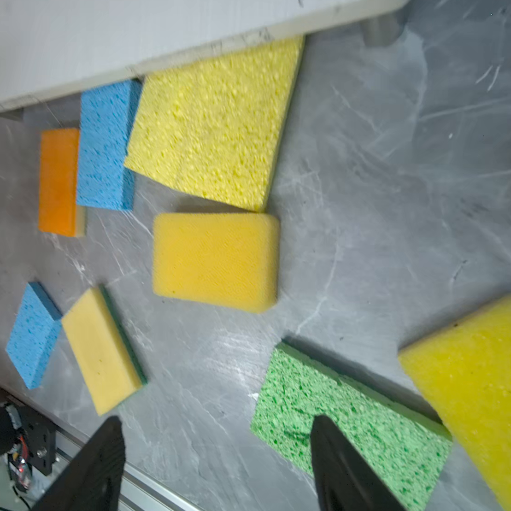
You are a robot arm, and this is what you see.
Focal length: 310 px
1. Does `assert z(the pale yellow sponge @ x=213, y=106) >= z(the orange sponge @ x=62, y=215)` pass, with z the distance along the camera's optical axis?
no
2. Which way does the orange sponge @ x=62, y=215 travel if it's shoved outward, away from the photo's middle, left or right?
left
3. Which way, left or right, should the view swing so the shot moves off the pale yellow sponge @ x=213, y=106 and onto the orange sponge @ x=62, y=215?
left
